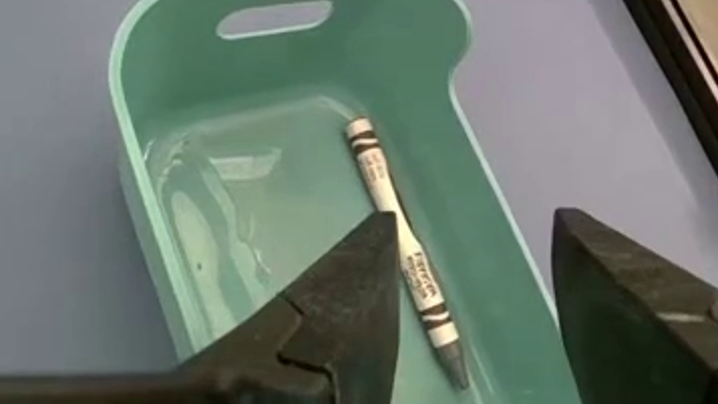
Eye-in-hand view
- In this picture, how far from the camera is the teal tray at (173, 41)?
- roughly 163 millimetres
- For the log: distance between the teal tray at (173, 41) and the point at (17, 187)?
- roughly 60 millimetres
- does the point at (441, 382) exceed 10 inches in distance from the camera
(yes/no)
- no
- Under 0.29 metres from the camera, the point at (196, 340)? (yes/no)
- yes
